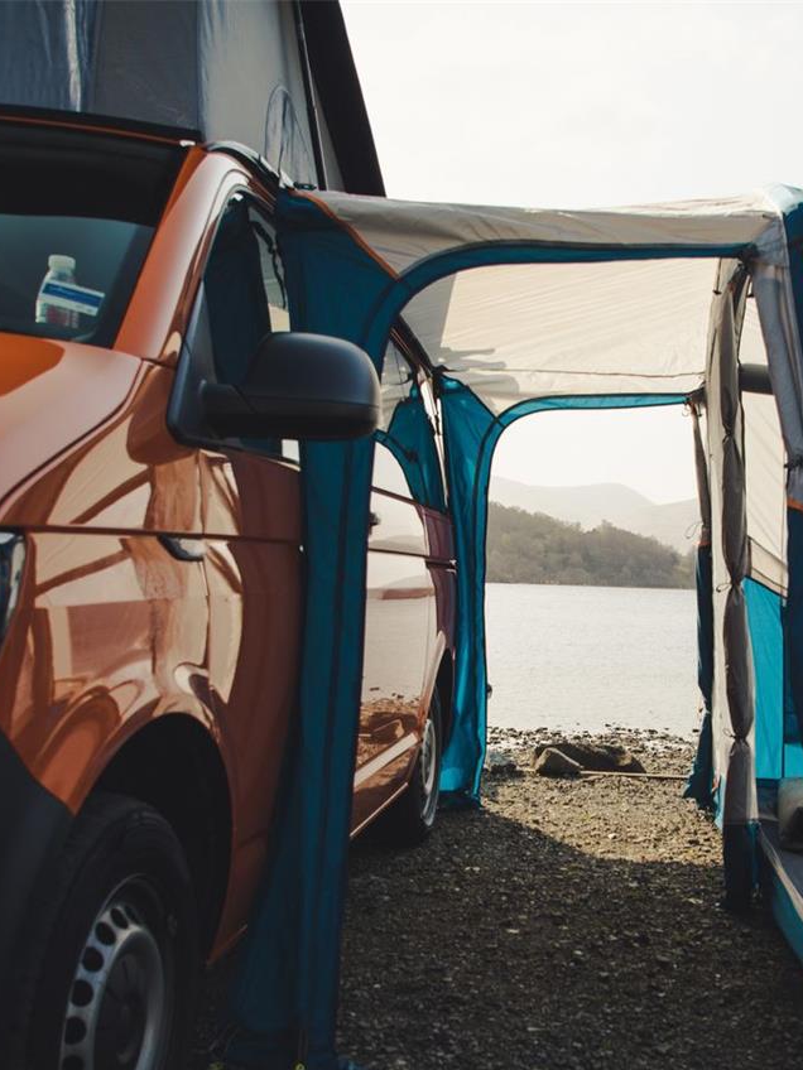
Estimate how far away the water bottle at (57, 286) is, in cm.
219.9
